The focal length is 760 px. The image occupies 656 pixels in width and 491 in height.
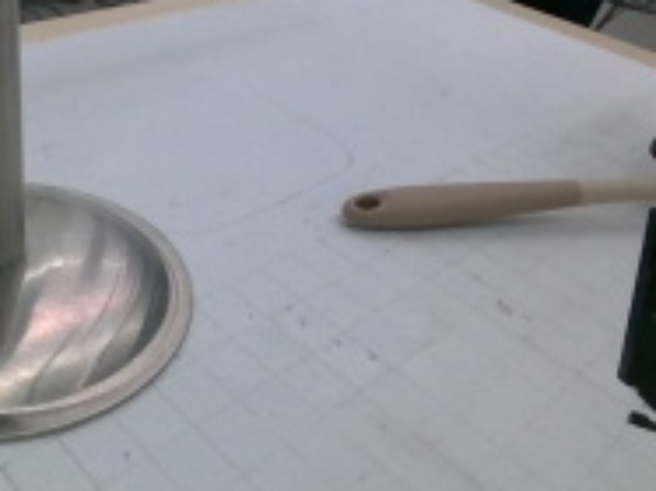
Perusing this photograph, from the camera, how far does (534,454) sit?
28.5 centimetres

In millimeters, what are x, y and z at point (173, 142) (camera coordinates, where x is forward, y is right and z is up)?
(411, -85, 57)

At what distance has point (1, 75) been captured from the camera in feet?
0.763

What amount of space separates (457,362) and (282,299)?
73mm

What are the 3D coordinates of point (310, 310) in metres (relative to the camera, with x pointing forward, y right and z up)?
(0.321, -0.008, -0.027)

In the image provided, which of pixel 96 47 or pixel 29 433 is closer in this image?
pixel 29 433

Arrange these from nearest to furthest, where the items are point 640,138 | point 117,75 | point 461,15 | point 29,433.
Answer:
point 29,433
point 117,75
point 640,138
point 461,15

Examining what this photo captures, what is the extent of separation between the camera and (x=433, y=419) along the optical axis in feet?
0.940

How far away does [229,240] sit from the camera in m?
0.350

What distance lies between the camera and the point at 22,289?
0.284 meters

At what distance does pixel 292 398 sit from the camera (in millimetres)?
280

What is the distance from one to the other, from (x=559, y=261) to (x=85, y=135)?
0.251 m

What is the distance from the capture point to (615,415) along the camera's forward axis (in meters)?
0.309

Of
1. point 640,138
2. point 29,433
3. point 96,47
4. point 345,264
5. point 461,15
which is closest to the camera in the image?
point 29,433

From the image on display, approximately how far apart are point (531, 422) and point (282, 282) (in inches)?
4.36

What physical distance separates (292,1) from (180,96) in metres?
0.226

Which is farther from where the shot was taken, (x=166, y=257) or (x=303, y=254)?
(x=303, y=254)

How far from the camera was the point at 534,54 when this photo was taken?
629mm

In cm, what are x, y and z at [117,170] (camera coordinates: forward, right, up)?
(37.8, -10.8, 3.9)

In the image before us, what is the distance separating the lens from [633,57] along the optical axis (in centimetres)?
66.4

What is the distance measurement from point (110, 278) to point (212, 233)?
0.203 feet

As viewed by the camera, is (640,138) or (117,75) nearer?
(117,75)

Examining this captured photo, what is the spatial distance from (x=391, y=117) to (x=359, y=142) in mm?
44
